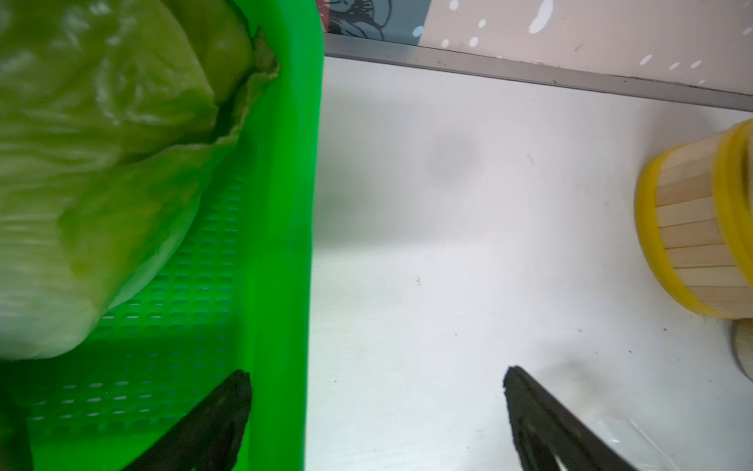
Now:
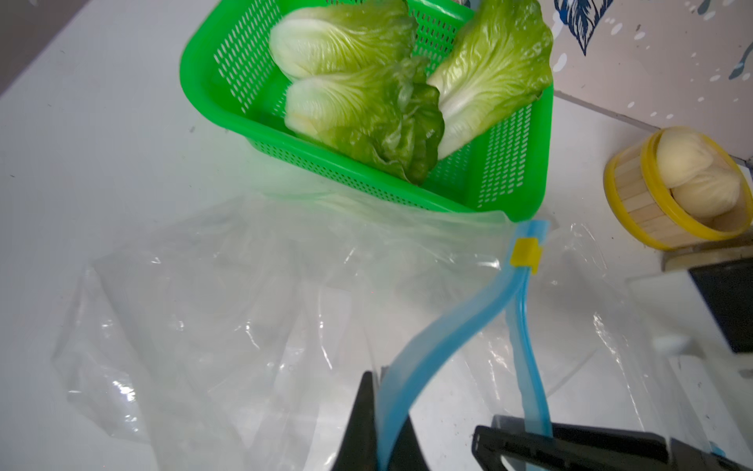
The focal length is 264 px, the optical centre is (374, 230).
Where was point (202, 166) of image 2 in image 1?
out of view
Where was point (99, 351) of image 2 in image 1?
out of view
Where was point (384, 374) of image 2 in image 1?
moved
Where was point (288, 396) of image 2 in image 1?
out of view
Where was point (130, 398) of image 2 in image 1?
out of view
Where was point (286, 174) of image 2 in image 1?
out of view
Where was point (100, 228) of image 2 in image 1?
out of view
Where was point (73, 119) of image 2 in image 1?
out of view
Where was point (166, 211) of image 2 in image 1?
out of view
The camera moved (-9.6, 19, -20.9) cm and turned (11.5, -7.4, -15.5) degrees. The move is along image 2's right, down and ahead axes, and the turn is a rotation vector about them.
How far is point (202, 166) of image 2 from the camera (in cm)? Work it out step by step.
Same point in image 1: out of view, so can't triangulate
Depth by eye ≈ 31.7 cm
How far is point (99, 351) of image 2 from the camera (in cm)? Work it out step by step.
Same point in image 1: out of view, so can't triangulate
Depth by eye ≈ 24.7 cm
